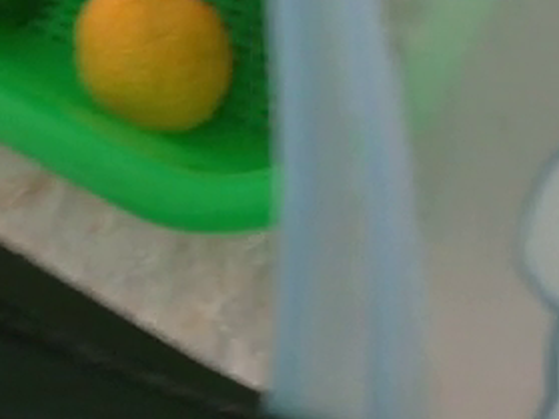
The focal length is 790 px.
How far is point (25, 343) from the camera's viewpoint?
0.330 ft

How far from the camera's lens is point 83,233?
13.39 inches

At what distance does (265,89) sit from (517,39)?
101 mm

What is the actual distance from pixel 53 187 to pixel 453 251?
17.4 centimetres

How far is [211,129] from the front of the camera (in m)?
0.32

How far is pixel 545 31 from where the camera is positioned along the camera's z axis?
0.29 metres

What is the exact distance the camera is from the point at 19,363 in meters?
0.10

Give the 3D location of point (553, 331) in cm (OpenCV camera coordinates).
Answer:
(9.7, 4.3, 26.7)

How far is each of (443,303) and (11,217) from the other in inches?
7.49

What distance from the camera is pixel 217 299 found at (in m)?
0.31

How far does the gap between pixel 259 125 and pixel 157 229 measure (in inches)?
2.34

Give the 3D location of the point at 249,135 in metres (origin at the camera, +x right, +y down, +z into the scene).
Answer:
(-0.011, -0.029, 0.319)

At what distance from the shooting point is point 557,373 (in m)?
0.26

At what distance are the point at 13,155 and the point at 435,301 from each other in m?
0.20

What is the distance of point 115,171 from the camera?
0.23 metres

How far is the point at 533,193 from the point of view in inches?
11.06

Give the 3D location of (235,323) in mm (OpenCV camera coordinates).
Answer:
(-16, 45, 308)
